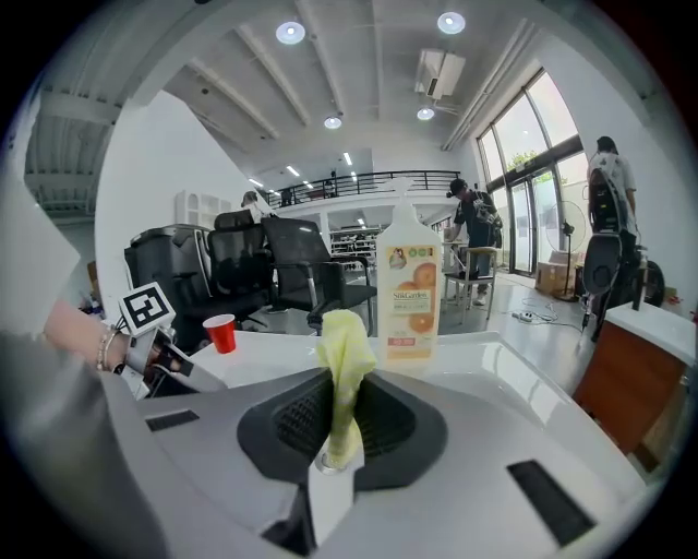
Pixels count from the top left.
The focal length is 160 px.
**Given the cloth @ [344, 372] and the point at [432, 242], return the one closer to the camera. Answer in JSON.**
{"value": "cloth @ [344, 372]"}

**Please tell me whether the point at [260, 236] or the point at [278, 170] is farther from the camera. Answer in JSON.**
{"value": "point at [278, 170]"}

**depth of the point at [281, 140]
Answer in metres. Answer in JSON.**
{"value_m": 4.70}

**The point at [326, 144] is how far from the camera (metres)? Answer in JSON.**
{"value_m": 4.87}

**How far from the camera would you say the point at [313, 173] is (metres)? Answer in JSON.**
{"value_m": 5.42}

**camera to the point at [332, 147] distance pls
Answer in metres. Answer in JSON.**
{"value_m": 4.93}

